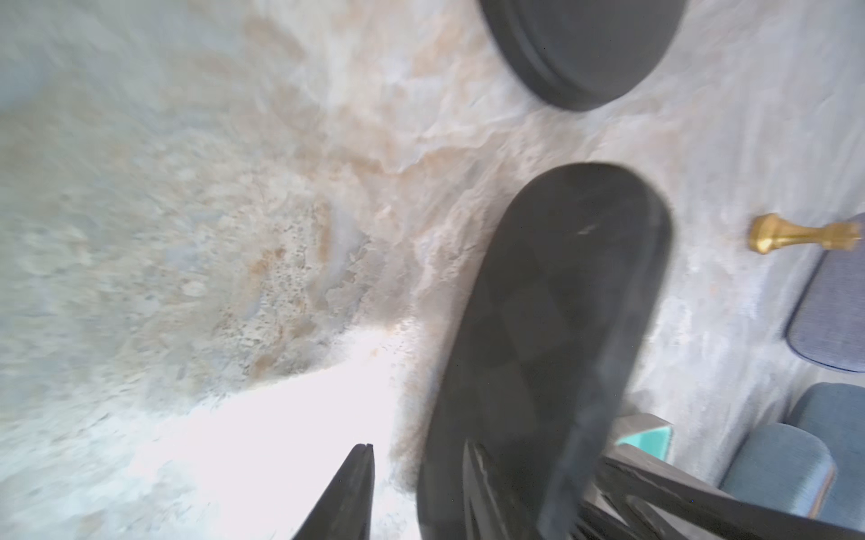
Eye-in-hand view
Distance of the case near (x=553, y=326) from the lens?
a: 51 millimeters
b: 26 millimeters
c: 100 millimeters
c
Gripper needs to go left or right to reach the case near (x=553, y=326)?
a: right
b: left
a
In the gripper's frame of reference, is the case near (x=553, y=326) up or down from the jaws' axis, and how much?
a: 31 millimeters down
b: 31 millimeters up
b
